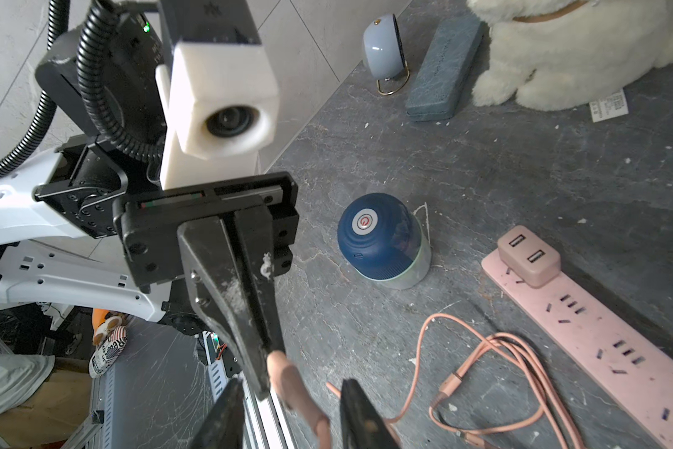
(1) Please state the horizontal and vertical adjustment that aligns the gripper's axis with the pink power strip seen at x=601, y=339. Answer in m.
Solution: right 0.248 metres and down 0.087 metres
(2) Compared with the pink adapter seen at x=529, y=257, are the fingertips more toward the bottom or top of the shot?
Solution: bottom
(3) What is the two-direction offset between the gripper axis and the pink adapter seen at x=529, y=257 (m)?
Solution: right 0.199 metres and down 0.038 metres
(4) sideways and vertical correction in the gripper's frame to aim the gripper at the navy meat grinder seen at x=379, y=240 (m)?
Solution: right 0.084 metres and down 0.048 metres
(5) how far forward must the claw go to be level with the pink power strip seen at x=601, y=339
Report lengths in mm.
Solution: 106 millimetres
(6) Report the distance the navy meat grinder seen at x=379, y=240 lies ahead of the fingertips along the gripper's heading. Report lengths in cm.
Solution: 18.9 centimetres
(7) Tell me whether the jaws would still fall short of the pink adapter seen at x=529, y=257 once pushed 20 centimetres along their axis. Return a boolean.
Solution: false
